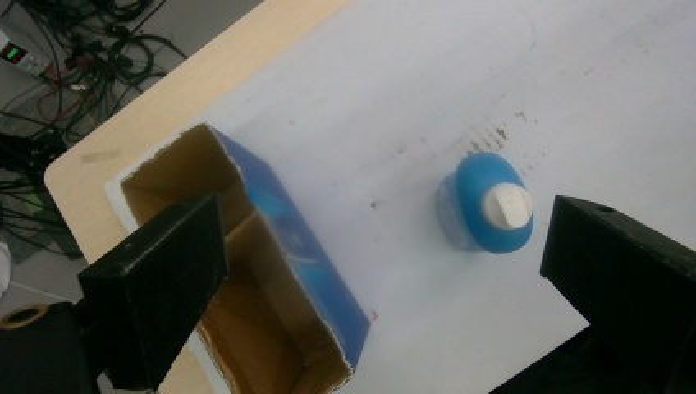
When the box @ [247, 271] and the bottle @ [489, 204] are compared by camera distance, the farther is the box.
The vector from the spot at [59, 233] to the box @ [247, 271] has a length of 1202mm.
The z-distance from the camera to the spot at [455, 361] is 418mm.
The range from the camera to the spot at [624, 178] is 415mm.
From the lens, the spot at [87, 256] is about 507mm away.
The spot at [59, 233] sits 1249mm from the camera.
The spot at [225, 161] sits 399mm from the camera.
